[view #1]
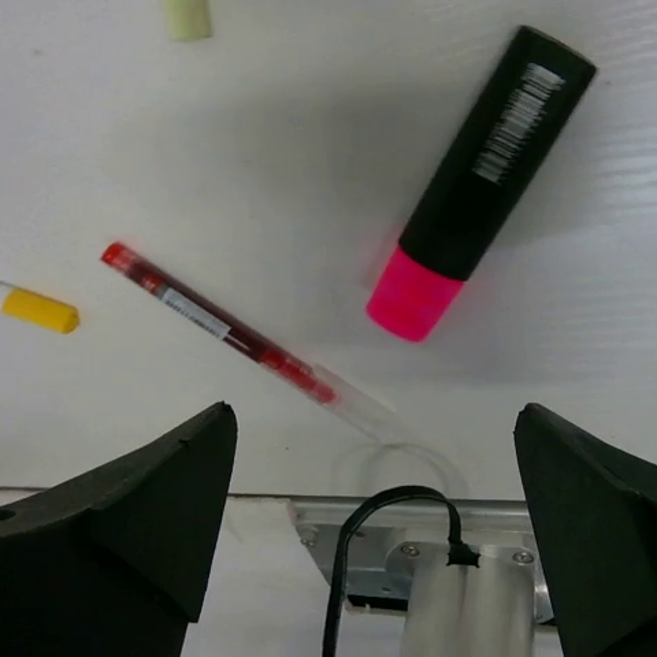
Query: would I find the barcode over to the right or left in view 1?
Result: right
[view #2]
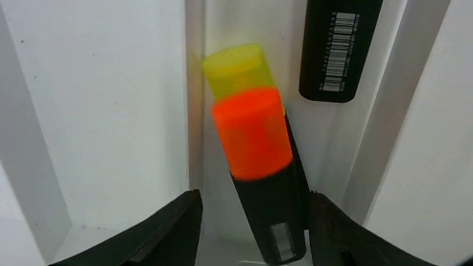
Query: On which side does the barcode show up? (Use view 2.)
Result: right
